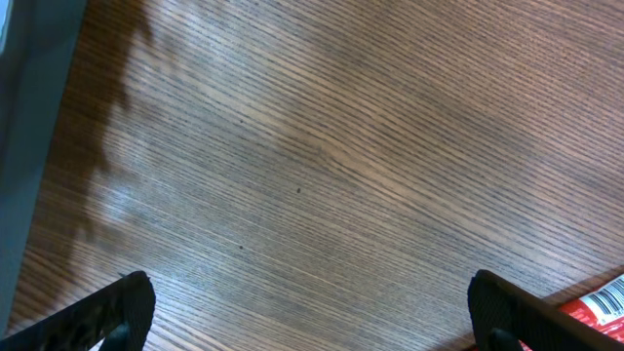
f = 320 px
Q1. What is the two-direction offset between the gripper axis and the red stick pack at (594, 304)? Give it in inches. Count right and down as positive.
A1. (5.6, 2.2)

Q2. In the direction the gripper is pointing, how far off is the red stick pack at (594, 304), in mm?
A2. 43

